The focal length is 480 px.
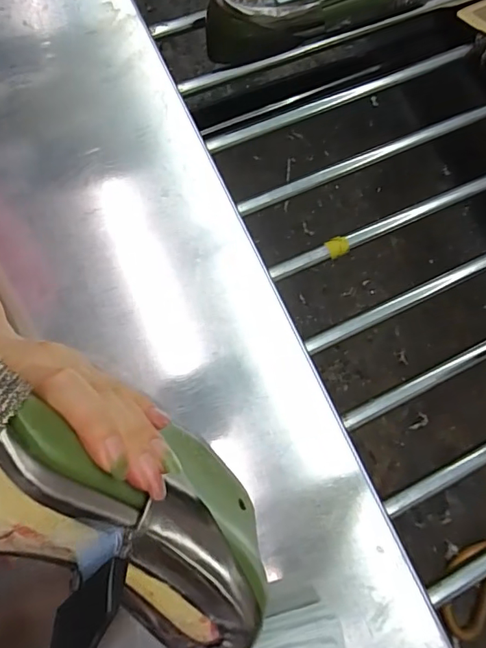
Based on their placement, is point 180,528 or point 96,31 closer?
point 180,528

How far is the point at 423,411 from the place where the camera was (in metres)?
0.58

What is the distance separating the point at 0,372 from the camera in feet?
0.66

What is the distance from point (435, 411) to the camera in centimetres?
58.4

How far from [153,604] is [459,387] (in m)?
0.46

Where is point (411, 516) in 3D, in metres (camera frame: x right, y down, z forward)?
(0.182, 0.198, 0.564)

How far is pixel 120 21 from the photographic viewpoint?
0.36m

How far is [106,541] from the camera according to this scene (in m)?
0.22

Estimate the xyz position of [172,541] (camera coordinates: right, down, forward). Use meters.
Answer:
(-0.030, 0.091, 0.229)

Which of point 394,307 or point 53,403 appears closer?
point 53,403

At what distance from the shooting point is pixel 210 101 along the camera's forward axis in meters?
0.59

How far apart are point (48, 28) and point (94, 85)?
67 millimetres

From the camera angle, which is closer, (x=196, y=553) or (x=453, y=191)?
(x=196, y=553)

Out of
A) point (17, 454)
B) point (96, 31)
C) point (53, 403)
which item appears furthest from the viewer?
point (96, 31)

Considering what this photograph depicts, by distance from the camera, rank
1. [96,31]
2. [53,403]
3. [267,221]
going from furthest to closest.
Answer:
[267,221], [96,31], [53,403]

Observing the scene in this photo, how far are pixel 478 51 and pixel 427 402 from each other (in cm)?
38.4

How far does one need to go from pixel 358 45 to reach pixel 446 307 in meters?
0.38

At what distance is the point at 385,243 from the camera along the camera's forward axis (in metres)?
0.60

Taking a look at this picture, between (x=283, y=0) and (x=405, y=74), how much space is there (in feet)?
0.46

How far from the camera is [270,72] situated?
23.44 inches

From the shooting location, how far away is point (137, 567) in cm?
23.2

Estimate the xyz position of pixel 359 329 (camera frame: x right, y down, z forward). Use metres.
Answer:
(0.096, 0.000, 0.401)

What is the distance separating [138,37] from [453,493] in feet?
1.86
